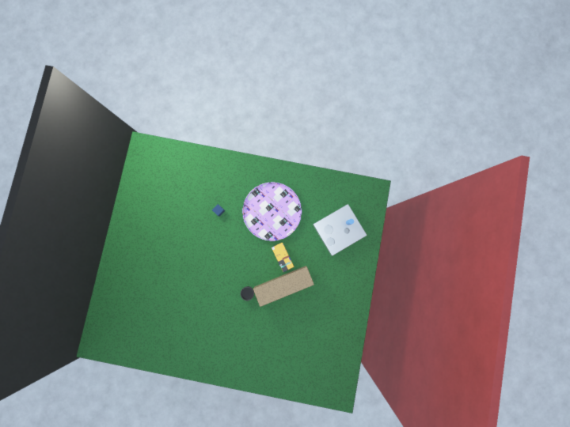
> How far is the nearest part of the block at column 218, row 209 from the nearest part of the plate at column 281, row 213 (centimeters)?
6.5
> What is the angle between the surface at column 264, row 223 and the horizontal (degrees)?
0
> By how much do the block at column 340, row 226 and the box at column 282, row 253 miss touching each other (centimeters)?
12.5
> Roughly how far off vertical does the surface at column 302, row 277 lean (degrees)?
90
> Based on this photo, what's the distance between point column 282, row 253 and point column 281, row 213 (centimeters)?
14.6
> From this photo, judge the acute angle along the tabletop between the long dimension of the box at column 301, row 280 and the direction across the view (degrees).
22
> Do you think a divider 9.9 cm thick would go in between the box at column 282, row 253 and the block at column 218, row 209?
Yes
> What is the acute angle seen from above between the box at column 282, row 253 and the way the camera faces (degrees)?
25
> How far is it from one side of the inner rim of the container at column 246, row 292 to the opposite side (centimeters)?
4.2
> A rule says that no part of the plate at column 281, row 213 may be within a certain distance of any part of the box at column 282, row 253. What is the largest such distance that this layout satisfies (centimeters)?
1.2
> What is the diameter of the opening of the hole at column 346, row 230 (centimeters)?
2.0
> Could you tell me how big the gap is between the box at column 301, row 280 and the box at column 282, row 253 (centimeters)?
1.2
